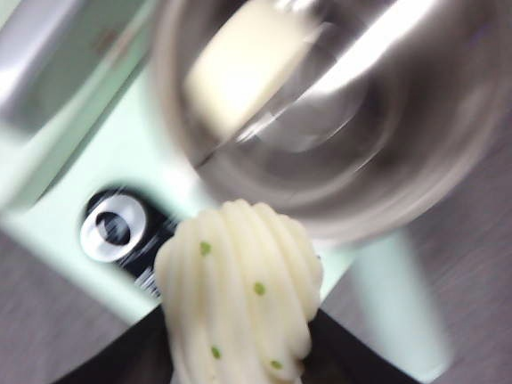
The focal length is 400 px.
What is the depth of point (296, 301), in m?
0.096
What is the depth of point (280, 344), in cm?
9.2
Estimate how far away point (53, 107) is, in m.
0.212
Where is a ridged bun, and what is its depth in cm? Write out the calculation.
Location: (241, 303)
Endpoints: (166, 325), (320, 293)
Size in pixels = √((320 − 166)² + (325 − 293)²) = 157 px
True size ≈ 4.0 cm
Distance from the camera = focal length × true size ÷ size in pixels = 400 × 4.0 ÷ 157 = 10.2 cm
